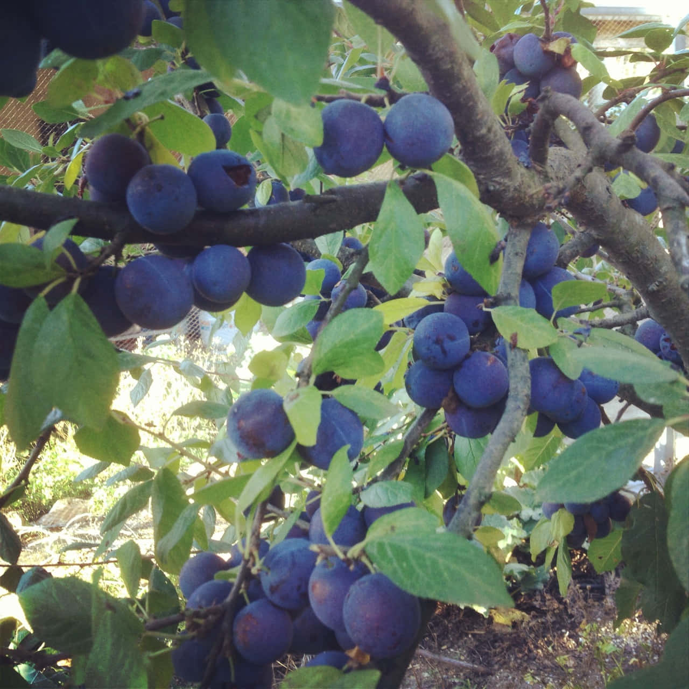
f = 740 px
distance the cluster of plums near (x=296, y=605) and the green leaf near (x=434, y=561)
10.1 centimetres.

which is deeper the cluster of plums near (x=296, y=605) or the green leaf near (x=434, y=561)
The cluster of plums.

Roughly how long would you say the green leaf near (x=434, y=561) is?
5.4 centimetres.

Length of the cluster of plums near (x=296, y=605)?
10.8 centimetres.

